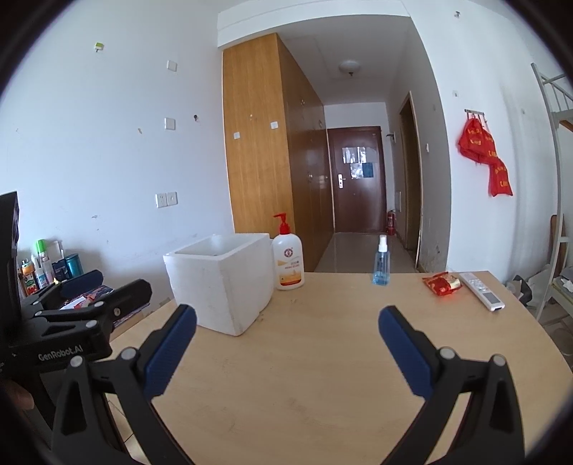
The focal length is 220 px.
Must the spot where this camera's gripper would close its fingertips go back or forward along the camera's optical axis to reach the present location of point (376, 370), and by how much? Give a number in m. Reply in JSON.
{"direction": "forward", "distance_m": 0.139}

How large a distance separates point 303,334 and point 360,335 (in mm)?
105

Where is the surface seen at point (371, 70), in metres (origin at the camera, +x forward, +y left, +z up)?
(2.080, -1.129, 2.316)

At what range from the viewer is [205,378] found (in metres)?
0.281

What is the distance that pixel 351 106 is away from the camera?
3.470 m

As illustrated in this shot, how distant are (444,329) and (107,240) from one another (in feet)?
4.378

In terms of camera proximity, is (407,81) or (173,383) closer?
(173,383)

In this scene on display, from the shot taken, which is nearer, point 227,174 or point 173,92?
point 173,92

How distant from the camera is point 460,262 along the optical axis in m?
1.347

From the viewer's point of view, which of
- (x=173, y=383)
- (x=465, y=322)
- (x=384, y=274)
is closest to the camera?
(x=173, y=383)

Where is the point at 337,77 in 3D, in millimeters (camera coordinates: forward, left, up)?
(2397, -718, 2363)

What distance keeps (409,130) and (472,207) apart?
169.9 centimetres

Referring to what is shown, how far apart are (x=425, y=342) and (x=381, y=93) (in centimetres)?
408.2

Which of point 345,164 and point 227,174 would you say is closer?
point 227,174

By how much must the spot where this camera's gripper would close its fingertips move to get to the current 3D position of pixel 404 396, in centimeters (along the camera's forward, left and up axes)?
(7.9, -15.5, -16.7)

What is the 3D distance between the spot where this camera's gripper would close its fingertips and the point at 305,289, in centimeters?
44.6

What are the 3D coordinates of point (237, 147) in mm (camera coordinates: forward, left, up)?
(1781, 444, 856)

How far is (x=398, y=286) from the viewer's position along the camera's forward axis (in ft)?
1.677

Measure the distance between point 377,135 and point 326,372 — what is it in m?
4.216

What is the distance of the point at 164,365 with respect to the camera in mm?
69

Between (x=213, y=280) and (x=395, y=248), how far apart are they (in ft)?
10.368

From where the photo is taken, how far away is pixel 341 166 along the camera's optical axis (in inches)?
152.37

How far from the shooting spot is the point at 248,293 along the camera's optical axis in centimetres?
41.6

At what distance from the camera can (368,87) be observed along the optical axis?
267.3 cm

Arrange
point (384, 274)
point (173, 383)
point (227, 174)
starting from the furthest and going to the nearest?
point (227, 174) → point (384, 274) → point (173, 383)

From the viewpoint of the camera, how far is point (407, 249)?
9.364 ft

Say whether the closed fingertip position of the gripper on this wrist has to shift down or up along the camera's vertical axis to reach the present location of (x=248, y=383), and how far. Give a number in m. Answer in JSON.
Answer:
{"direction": "down", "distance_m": 0.172}
